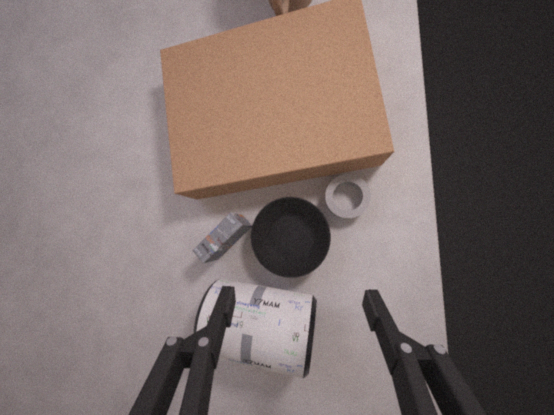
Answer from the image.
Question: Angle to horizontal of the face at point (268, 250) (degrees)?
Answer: 50

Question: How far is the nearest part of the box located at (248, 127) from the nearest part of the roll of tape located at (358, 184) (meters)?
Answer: 0.006

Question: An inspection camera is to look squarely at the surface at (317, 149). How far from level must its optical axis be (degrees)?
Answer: 90

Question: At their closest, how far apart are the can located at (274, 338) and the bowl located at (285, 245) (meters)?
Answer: 0.013

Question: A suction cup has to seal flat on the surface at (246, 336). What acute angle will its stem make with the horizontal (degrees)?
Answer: 87

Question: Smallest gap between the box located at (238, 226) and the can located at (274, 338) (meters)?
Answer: 0.022

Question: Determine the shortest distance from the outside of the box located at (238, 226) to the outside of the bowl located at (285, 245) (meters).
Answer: 0.006

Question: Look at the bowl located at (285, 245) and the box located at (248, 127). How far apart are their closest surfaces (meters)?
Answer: 0.021

